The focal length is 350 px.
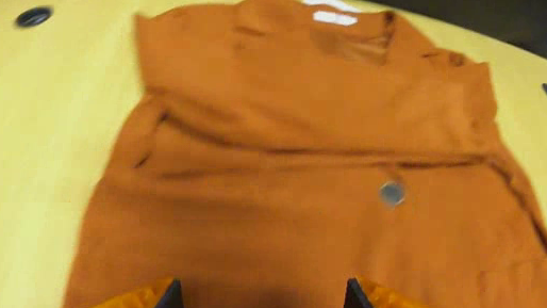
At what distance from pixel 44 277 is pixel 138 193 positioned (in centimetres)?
10.0

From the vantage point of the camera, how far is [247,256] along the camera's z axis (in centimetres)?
21.7

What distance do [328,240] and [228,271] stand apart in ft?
0.25

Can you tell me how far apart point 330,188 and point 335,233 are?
4.3cm

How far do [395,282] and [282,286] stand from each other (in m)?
0.09

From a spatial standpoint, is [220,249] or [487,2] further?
[487,2]

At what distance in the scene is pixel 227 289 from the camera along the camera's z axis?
0.20 m

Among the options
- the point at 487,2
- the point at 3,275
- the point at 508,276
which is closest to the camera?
the point at 3,275

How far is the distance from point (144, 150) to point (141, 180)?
2.7 centimetres

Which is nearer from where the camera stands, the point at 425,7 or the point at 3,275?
the point at 3,275

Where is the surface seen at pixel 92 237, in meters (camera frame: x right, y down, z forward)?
(-0.123, 0.064, 0.202)

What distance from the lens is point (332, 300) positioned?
0.689ft

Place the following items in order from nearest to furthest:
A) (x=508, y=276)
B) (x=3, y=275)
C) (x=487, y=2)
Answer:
1. (x=3, y=275)
2. (x=508, y=276)
3. (x=487, y=2)

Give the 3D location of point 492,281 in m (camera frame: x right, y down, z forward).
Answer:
(0.197, 0.131, 0.241)

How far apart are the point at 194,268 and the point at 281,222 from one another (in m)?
0.07

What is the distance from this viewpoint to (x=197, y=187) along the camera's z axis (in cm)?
23.9

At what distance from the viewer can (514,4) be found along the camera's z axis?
15.39 inches

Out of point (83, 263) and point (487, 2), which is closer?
point (83, 263)

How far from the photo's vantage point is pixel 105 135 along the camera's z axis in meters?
0.25

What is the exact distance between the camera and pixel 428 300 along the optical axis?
22.2 centimetres

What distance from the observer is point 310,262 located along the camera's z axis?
0.22 m

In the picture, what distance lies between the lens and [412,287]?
227mm

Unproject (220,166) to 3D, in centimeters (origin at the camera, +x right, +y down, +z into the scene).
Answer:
(-3.9, 1.1, 25.2)
